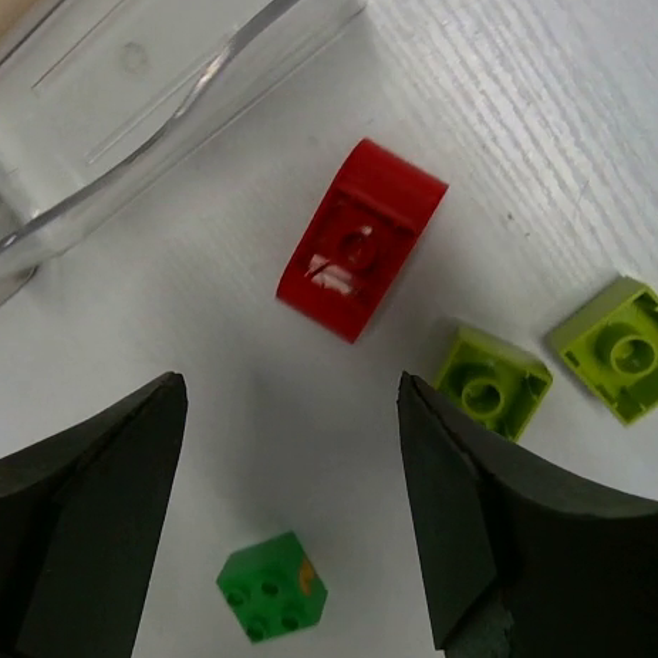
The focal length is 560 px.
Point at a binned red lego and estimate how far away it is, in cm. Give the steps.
Position in the image: (378, 203)
Opposite edges: (312, 318), (404, 161)
Apparent size = √((404 − 312)² + (318 − 161)²) = 182 px
Physical size ≈ 5.9 cm
Distance from the camera = focal length × physical size ÷ apparent size = 560 × 5.9 ÷ 182 = 18.2 cm
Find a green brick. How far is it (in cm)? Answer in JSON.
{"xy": [624, 344], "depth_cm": 16.9}
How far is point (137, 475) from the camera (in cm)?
11.2
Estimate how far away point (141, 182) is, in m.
0.209
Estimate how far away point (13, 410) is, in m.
0.247
